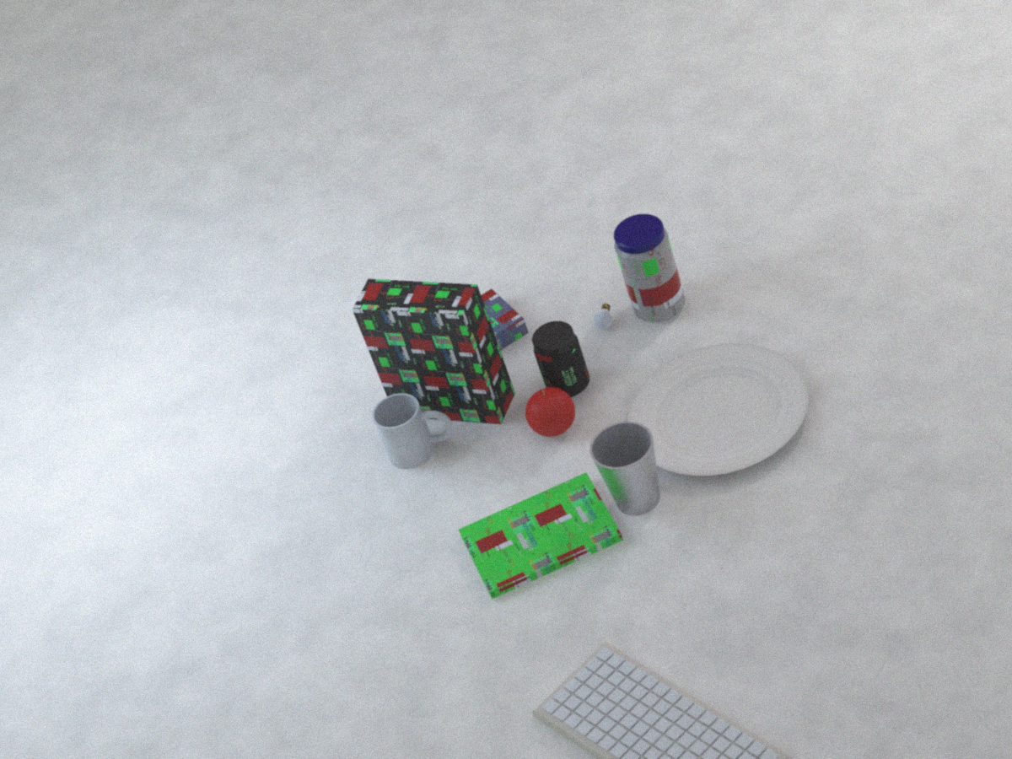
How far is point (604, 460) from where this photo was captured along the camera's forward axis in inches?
122.28

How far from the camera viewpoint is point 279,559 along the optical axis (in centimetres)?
321.9

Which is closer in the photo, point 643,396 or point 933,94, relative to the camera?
point 643,396

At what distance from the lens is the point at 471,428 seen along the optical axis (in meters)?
3.305

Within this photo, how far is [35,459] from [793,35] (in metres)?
1.316

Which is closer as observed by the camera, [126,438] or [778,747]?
[778,747]

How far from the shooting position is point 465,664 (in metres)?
3.009

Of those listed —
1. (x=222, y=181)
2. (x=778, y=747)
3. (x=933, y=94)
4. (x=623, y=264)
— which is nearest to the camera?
(x=778, y=747)

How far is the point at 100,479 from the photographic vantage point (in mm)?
3421

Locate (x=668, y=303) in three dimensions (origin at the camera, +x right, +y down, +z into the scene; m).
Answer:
(0.223, -0.105, 3.337)

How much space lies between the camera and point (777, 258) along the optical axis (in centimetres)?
339.5

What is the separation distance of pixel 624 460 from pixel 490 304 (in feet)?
1.338

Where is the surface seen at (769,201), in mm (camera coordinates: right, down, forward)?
(378, -255, 3485)

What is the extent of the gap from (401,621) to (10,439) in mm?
768

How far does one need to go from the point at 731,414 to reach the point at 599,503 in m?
0.221

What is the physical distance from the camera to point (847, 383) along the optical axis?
318.9cm

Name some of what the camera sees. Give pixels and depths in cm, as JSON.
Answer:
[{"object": "jar", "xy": [560, 357], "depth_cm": 324.5}, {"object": "mug", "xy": [407, 430], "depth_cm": 323.4}]

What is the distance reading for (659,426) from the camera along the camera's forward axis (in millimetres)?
3208
